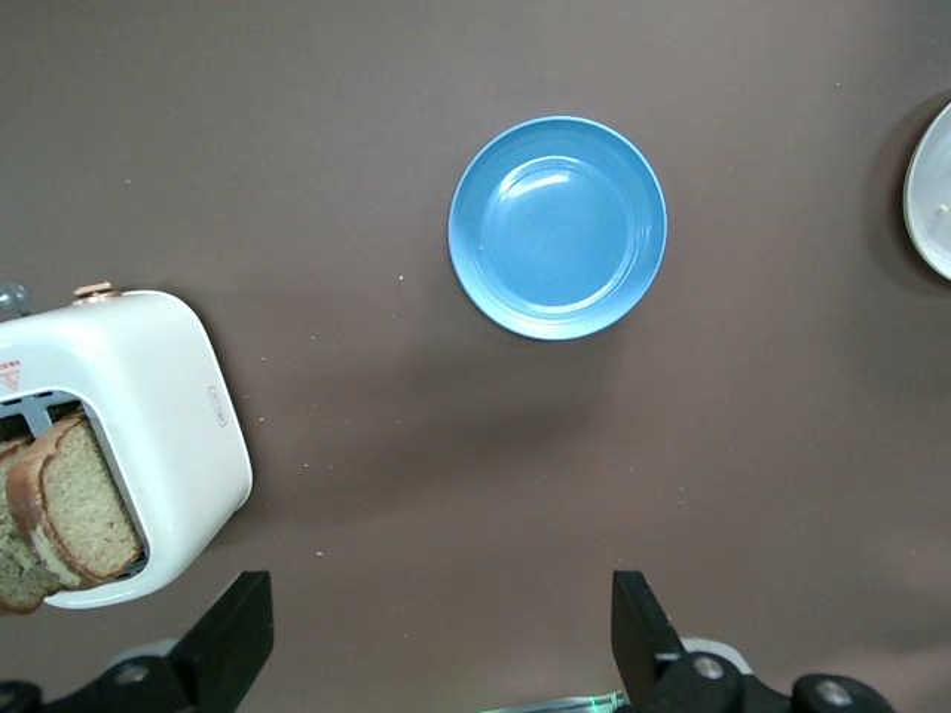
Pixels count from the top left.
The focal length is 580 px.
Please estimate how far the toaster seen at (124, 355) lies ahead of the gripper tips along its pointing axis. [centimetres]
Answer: Around 25.4 cm to go.
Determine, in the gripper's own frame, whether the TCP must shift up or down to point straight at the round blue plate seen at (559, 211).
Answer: Move up.
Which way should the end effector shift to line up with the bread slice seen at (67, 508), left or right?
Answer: It's left for the bread slice seen at (67, 508).
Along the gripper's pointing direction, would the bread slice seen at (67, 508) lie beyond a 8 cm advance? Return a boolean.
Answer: true
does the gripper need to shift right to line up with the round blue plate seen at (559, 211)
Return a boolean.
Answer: true
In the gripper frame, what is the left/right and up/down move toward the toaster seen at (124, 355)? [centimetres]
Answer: The sideways and vertical offset from the gripper's axis to the toaster seen at (124, 355) is 24.8 cm to the left and 4.5 cm up.
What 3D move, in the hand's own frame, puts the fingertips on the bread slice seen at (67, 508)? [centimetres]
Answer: Move the gripper 25.5 cm to the left, 4.9 cm down and 19.8 cm forward.
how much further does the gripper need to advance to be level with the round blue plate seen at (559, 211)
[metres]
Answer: 0.385 m ahead.
